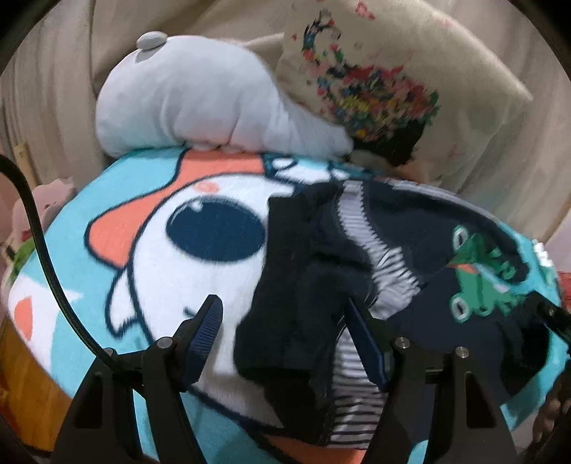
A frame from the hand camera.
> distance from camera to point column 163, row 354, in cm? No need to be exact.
Depth: 6cm.
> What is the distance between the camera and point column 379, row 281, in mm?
Maybe 160mm.
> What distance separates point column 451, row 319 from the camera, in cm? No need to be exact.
That's 15cm.
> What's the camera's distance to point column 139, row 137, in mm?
Around 267mm.
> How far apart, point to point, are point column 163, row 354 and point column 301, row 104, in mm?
Estimated: 321mm.
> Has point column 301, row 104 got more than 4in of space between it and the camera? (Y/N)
Y
